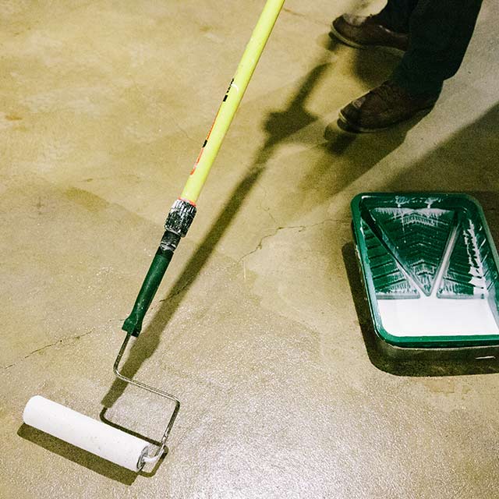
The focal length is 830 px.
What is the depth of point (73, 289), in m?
1.712
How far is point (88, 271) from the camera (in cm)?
173.9
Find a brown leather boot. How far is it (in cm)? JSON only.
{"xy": [384, 107], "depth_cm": 204.3}
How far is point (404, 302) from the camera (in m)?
1.729
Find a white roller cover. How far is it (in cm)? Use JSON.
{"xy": [85, 433], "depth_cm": 145.8}
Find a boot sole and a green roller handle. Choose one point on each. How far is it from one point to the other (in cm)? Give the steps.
Boot sole: pixel (381, 128), depth ≈ 206.6 cm
Green roller handle: pixel (147, 291), depth ≈ 148.6 cm
Gap in the image plane ≈ 63.8 cm
Depth gap = 206.6 − 148.6 = 58.0 cm
Straight-line distance = √(gap in the image plane² + depth gap²) = √(63.8² + 58.0²) = 86.2 cm
